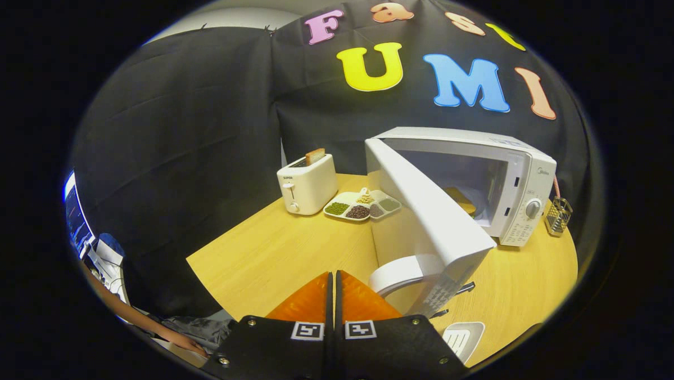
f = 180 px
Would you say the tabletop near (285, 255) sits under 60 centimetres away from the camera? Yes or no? Yes
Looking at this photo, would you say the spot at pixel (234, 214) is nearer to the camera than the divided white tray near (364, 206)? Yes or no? No
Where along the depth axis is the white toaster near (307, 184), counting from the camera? 51.5 centimetres
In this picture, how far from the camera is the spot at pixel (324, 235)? 45.7 centimetres
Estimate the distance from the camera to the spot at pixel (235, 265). 37.7 centimetres
